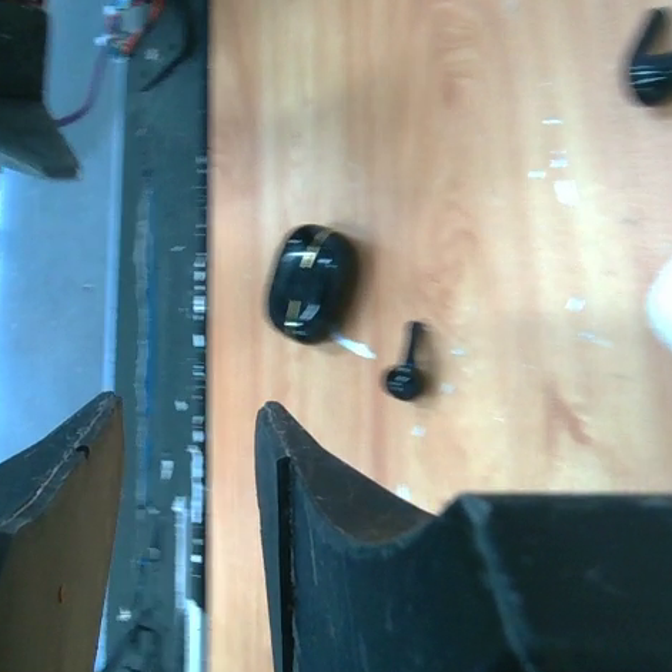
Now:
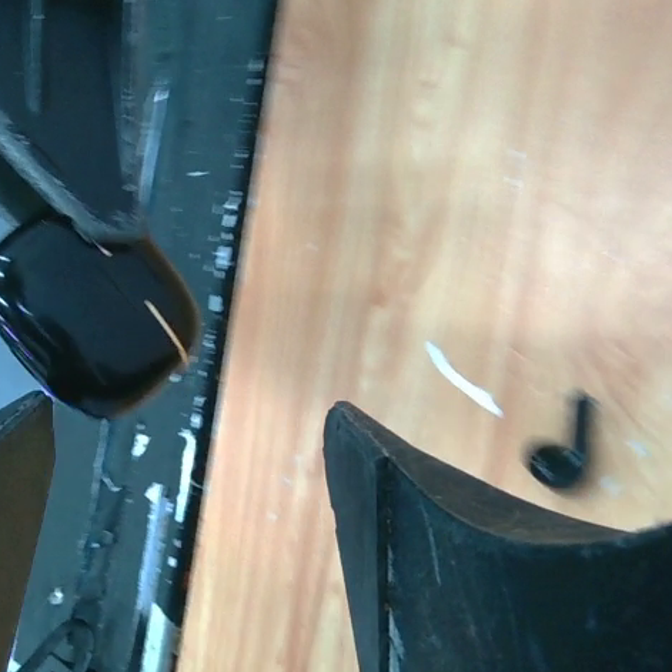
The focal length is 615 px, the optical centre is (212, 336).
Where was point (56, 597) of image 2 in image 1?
[122, 614]
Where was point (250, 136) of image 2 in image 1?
[204, 210]
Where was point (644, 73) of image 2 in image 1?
[410, 83]
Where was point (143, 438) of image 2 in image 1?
[167, 463]
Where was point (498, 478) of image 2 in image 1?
[380, 408]
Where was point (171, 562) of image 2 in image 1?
[196, 559]
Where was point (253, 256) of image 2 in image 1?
[216, 296]
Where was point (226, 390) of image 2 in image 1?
[211, 404]
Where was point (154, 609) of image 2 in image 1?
[189, 605]
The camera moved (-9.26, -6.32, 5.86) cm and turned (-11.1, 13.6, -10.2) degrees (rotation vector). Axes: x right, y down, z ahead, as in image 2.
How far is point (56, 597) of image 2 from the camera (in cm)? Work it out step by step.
In image 1: (122, 614)
Lens distortion: small
Without the rotation = (122, 614) rotated by (11.1, -13.6, 10.2) degrees = (-63, 462)
Disparity in y = 462 - 597 = -135 px
Pixels from centre = 462 - 336 = 126 px
Depth = (focal length × move down - pixels from centre × move ahead) / disparity = (615 × (-6.32) - 126 × 5.86) / (-135) = (-3886.8 - 738.36) / (-135) = -4625.16 / (-135) = 34.3 cm
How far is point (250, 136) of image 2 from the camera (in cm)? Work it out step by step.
In image 1: (204, 210)
Lens distortion: small
Without the rotation = (204, 210) rotated by (11.1, -13.6, 10.2) degrees = (86, 60)
Disparity in x = 86 - 250 = -164 px
Pixels from centre = 86 - 212 = -126 px
Depth = (focal length × move right - pixels from centre × move ahead) / disparity = (615 × (-9.26) - (-126) × 5.86) / (-164) = (-5694.9 - (-738.36)) / (-164) = -4956.54 / (-164) = 30.2 cm
